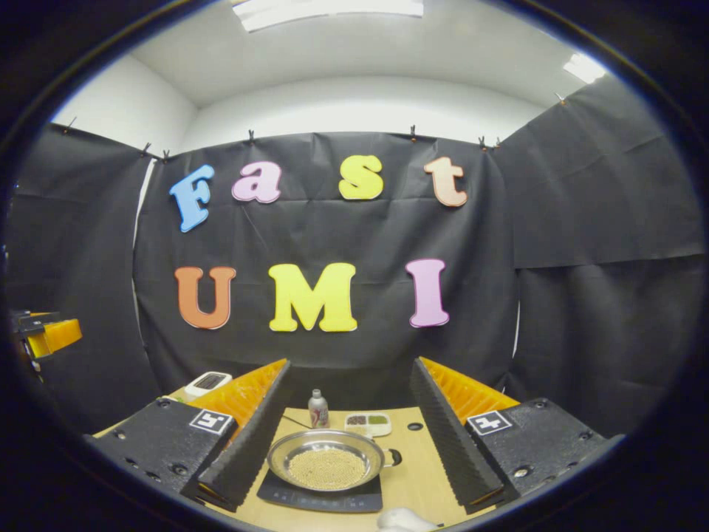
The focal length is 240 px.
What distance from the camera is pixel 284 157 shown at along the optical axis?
1.06m

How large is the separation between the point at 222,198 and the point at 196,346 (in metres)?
0.83

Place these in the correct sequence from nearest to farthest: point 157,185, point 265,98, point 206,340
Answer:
point 206,340 → point 157,185 → point 265,98

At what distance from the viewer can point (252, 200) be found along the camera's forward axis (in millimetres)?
1013

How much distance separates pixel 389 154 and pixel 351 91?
89.5 centimetres

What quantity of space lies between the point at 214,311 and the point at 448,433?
1.08m

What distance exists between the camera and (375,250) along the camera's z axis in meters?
0.97

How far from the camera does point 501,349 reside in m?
0.85

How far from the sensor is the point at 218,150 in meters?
1.08

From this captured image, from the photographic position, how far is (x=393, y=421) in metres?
0.68

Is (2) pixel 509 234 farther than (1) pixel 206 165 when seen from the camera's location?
No

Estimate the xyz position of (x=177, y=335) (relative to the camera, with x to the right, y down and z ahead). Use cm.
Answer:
(-86.0, 37.9, 88.3)

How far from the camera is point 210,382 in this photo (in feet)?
2.22

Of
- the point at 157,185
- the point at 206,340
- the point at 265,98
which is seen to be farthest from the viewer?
the point at 265,98

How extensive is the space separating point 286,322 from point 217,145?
48.06 inches

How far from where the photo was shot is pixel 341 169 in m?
1.04

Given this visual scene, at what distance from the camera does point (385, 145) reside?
1.06 m

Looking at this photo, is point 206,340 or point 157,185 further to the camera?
point 157,185

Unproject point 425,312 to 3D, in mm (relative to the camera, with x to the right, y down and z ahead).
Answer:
(282, 211, 911)

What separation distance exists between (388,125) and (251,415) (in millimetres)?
1450

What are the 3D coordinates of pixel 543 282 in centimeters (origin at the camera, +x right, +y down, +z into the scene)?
(73.9, 6.7, 72.0)

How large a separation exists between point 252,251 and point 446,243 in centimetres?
82.2

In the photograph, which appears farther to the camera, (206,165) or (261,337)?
(206,165)
